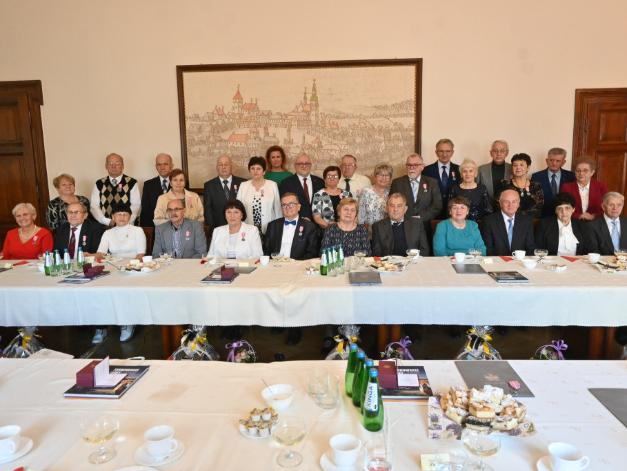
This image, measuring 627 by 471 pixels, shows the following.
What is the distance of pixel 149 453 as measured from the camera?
1.34 metres

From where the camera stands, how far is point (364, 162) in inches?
235

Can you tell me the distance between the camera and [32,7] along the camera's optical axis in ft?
20.0

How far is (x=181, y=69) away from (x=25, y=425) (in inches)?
209

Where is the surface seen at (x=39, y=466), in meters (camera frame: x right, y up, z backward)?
(-0.77, -0.65, -1.32)

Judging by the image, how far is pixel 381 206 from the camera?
4.70 metres

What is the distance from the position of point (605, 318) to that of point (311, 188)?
10.2 feet

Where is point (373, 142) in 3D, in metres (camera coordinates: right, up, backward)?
(0.77, 1.18, -5.89)

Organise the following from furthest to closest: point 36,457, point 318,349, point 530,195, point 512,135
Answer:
1. point 512,135
2. point 530,195
3. point 318,349
4. point 36,457

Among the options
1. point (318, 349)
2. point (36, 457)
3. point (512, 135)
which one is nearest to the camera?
point (36, 457)

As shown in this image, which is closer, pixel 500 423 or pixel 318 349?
pixel 500 423

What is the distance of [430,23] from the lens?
5.61 metres

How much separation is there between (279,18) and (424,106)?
6.93 ft

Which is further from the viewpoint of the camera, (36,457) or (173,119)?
(173,119)

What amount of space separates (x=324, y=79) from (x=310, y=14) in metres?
0.79

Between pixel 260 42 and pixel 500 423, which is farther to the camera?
pixel 260 42

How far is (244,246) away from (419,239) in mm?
1579

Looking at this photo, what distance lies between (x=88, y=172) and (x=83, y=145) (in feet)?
1.20

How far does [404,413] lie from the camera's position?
1.54 meters

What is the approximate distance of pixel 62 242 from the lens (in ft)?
14.6

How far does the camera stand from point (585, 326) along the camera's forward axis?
3.04 meters

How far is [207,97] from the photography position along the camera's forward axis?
6.01 m

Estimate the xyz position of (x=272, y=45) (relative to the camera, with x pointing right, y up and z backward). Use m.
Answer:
(-0.51, 2.39, -5.85)
